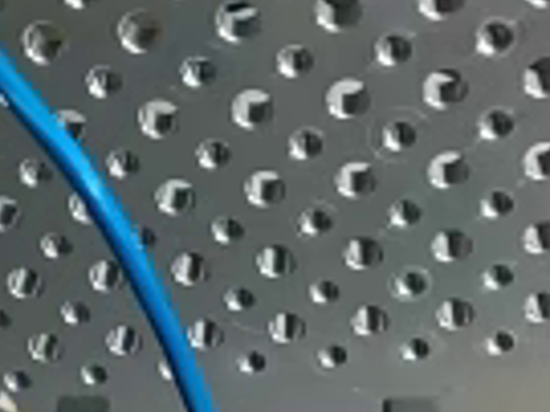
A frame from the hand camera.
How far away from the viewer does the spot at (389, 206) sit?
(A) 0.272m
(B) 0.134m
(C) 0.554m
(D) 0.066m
A
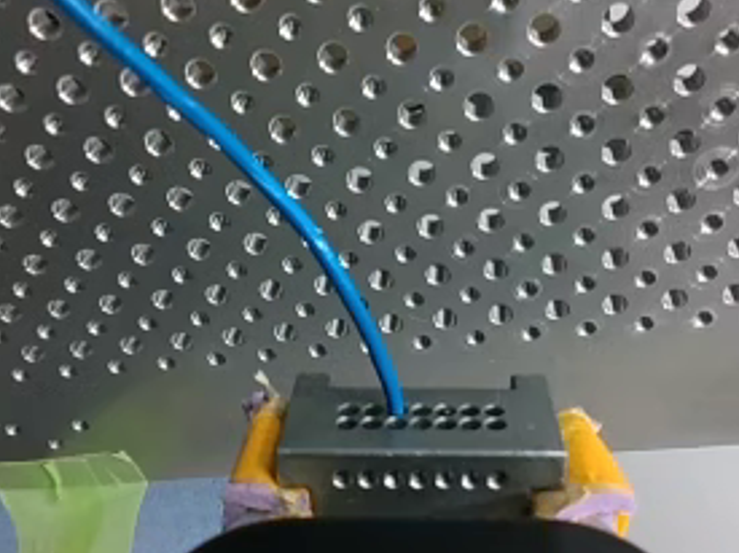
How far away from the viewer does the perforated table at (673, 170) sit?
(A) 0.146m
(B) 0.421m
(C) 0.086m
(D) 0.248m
D
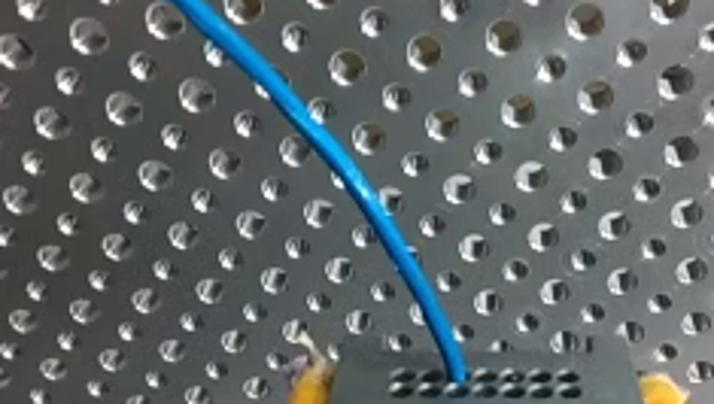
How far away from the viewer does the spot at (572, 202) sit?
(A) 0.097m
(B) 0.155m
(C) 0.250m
C
